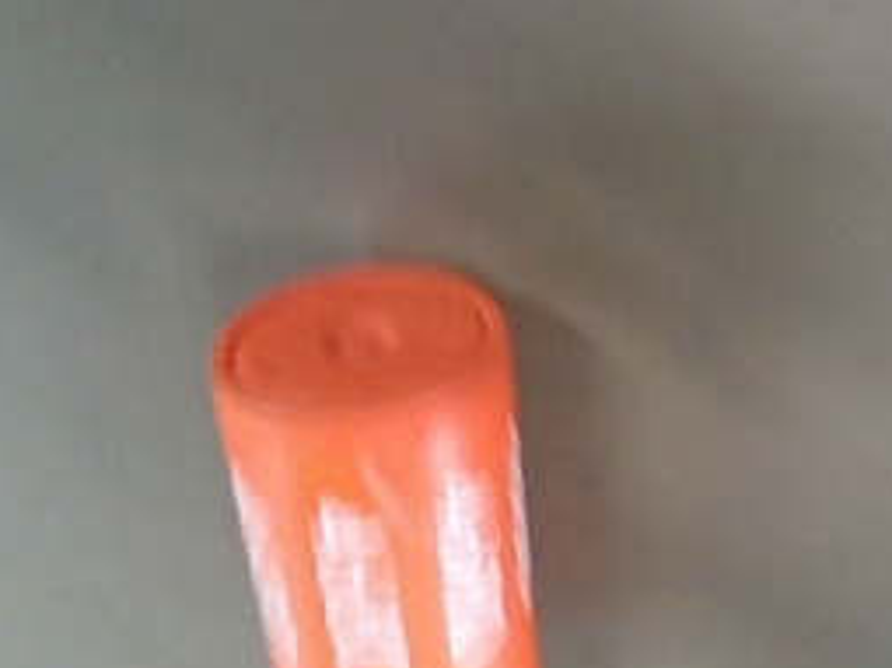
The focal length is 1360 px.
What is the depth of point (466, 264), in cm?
22.5
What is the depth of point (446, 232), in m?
0.223
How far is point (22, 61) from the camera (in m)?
0.226
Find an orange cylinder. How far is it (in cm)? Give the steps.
Location: (379, 526)
Edges: (247, 553), (526, 527)
Size in pixels = sqrt((526 - 247)^2 + (553 - 527)^2) = 280 px
Physical size: about 4.4 cm
Distance from the camera = focal length * physical size / size in pixels = 1360 * 4.4 / 280 = 21.4 cm
